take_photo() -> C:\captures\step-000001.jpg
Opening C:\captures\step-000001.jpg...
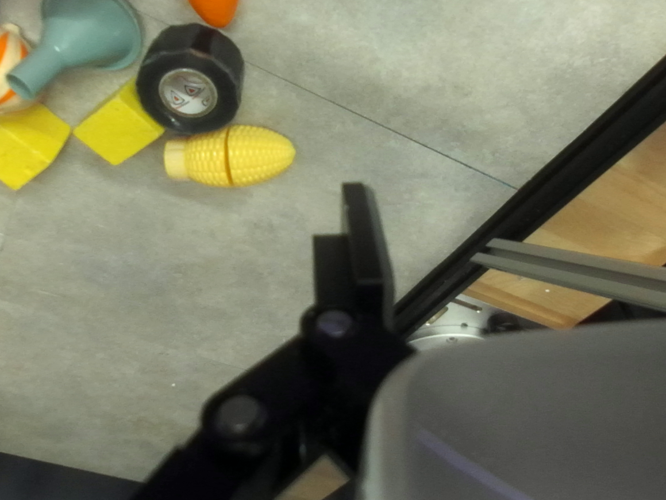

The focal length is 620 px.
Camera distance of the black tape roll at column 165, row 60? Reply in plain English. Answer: Around 12.7 inches.
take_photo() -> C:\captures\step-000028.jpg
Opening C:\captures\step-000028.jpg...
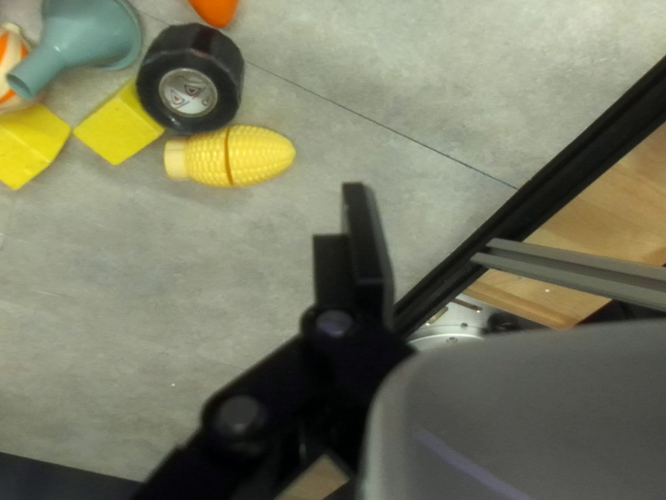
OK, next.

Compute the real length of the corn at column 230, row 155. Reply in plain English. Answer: It comes to about 3.1 inches.
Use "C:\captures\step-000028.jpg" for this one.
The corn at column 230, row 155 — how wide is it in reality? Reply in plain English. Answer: Around 1.4 inches, I'd say.
